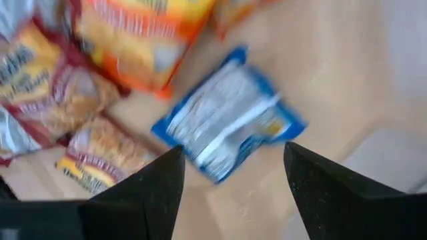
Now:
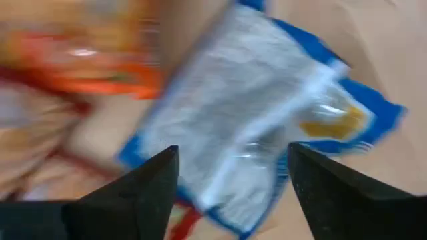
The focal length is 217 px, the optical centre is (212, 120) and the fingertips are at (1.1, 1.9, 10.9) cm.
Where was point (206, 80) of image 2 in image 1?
[207, 98]
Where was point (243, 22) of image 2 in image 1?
[231, 70]
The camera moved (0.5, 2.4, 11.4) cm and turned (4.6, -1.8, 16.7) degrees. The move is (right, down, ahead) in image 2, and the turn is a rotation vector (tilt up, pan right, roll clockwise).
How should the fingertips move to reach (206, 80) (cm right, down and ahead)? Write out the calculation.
In image 1: (207, 98)
Lens distortion: small
Without the rotation = (207, 98) rotated by (-4.6, 1.8, -16.7) degrees = (210, 117)
Disparity in y = 117 - 80 = 37 px
Pixels from centre = 117 - 120 = -3 px
Depth = (focal length · move down - pixels from centre · move ahead) / disparity = (217 · 2.4 - (-3) · 11.4) / 37 = (520.8 - (-34.2)) / 37 = 555 / 37 = 15.0 cm
Right of the camera = (x - centre x) · depth / focal length = (206 - 212) · 15.0 / 217 = -0.4 cm
Down from the camera = (y - centre y) · depth / focal length = (80 - 120) · 15.0 / 217 = -2.8 cm
Offset = (right, down, depth) - fingertips = (-0.4, -2.8, 15.0) - (1.1, 1.9, 10.9) = (-1.5, -4.7, 4.1) cm
Would the fingertips close on that exact spot? no
